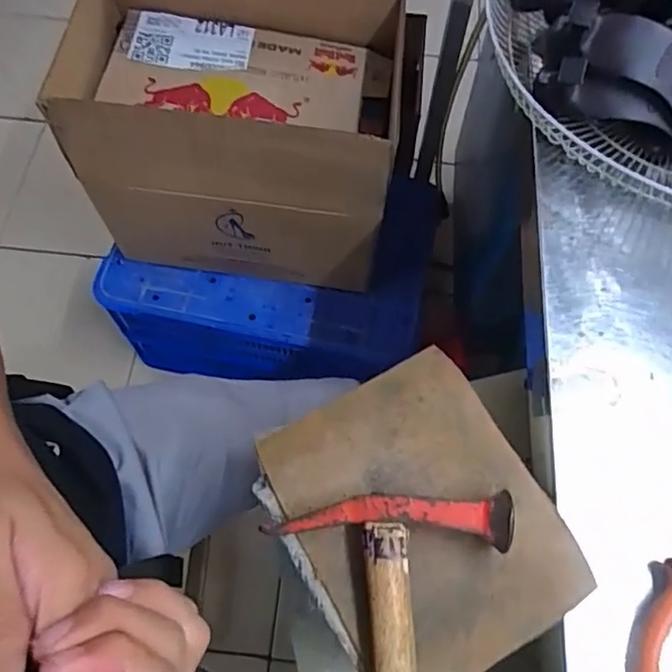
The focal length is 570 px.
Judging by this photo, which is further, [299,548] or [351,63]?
[351,63]

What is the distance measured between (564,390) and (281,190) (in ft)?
1.651

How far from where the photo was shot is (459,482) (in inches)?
14.60

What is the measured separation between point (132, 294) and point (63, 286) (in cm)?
47.2

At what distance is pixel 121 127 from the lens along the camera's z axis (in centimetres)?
75.0

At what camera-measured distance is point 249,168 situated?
775 mm

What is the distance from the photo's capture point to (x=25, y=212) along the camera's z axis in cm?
176.5

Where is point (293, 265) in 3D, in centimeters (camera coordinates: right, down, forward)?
(-7.3, -12.1, 98.3)

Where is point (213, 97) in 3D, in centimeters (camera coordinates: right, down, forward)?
(-18.1, -35.2, 84.7)

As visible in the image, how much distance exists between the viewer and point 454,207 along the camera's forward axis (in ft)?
5.239

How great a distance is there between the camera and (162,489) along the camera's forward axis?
0.528 meters

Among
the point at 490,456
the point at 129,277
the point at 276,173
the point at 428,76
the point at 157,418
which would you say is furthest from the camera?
the point at 428,76

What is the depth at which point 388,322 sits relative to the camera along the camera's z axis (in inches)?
37.67

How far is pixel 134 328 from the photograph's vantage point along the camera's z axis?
1.097 meters

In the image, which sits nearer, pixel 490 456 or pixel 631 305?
pixel 490 456

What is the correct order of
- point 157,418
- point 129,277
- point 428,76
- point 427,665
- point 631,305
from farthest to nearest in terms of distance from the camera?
point 428,76, point 129,277, point 157,418, point 631,305, point 427,665

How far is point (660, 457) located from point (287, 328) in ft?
2.204

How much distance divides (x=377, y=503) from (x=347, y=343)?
2.175 feet

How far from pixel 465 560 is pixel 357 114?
0.689 m

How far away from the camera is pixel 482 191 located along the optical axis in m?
1.537

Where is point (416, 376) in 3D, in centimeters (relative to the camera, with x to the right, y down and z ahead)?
(5.7, 2.9, 40.4)

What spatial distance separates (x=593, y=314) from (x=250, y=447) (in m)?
0.357

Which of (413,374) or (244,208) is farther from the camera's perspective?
(244,208)
